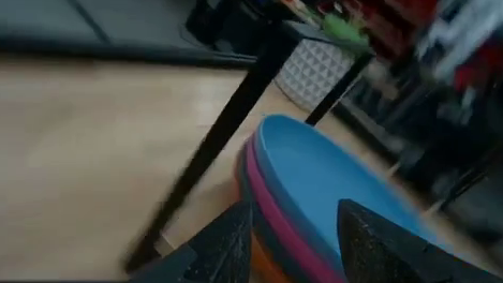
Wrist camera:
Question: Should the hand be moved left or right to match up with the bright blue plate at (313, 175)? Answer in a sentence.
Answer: The bright blue plate at (313, 175) is positioned to the gripper's right.

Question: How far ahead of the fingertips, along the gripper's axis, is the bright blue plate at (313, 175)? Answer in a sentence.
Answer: Looking down the gripper's axis, the fingertips are behind the bright blue plate at (313, 175) by 18.1 cm.

